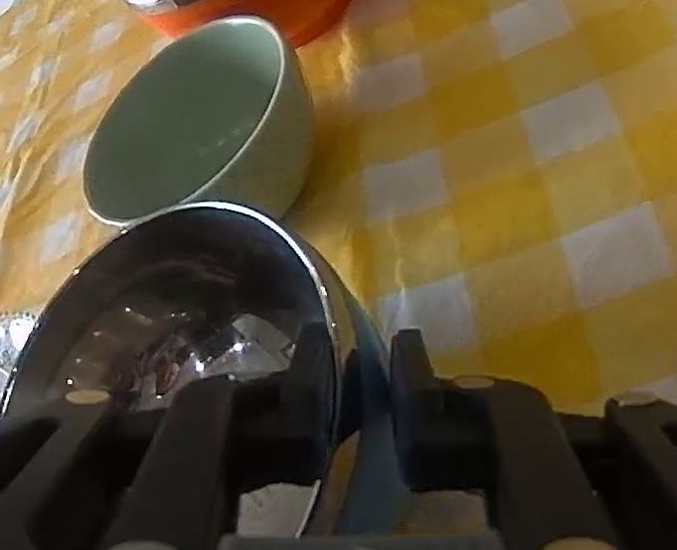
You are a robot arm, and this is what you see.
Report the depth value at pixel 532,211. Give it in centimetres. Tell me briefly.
The camera is separated from pixel 532,211 by 23.1 cm.
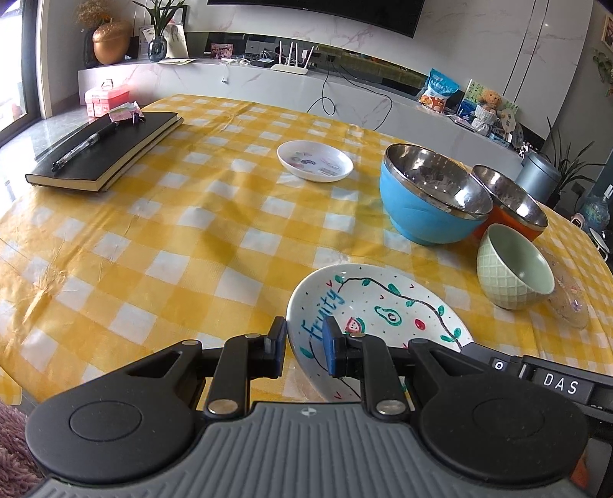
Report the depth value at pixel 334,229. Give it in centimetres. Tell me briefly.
The camera is separated from pixel 334,229 by 26.9 cm.
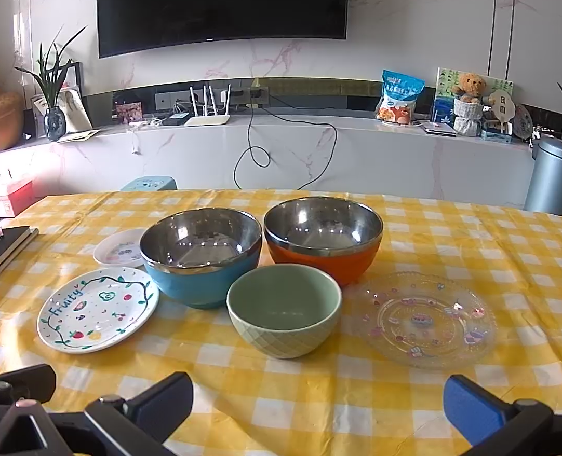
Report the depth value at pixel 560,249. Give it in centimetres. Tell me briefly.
The camera is separated from pixel 560,249 by 49.1 cm.
